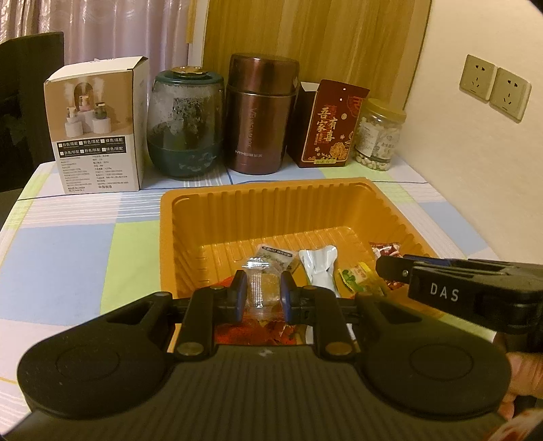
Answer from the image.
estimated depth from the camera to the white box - 27.0 cm
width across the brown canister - 10.1 cm
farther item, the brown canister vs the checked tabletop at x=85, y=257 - the brown canister
